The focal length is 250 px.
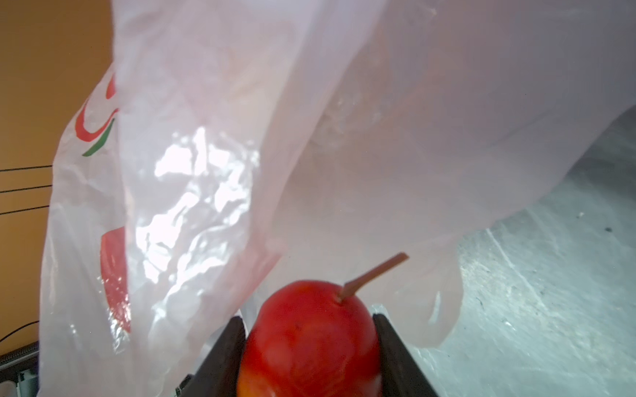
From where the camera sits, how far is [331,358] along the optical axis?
0.228 feet

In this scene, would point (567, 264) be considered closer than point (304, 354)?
No

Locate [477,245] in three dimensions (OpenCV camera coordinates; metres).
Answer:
(0.097, 0.026, 0.151)

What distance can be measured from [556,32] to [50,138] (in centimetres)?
64.4

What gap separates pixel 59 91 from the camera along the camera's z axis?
39.4cm

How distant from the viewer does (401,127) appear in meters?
0.17

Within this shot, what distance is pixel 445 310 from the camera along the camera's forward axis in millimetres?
176

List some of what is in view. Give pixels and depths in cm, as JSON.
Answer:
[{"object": "yellow-red mango fruit", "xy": [310, 347], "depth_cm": 7.0}]

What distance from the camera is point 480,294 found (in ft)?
0.51

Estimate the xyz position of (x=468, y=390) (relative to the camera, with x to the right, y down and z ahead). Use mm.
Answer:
(103, 123, 175)

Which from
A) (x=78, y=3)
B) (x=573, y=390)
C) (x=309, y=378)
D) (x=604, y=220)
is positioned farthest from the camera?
(x=78, y=3)

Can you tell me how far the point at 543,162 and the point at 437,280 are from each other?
0.306 feet

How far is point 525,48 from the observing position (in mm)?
117

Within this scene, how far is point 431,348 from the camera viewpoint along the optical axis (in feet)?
0.62

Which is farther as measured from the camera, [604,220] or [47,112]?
[47,112]

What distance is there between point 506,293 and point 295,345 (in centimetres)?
13.8

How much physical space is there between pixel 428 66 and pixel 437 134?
4.0cm

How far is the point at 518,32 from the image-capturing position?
0.12m
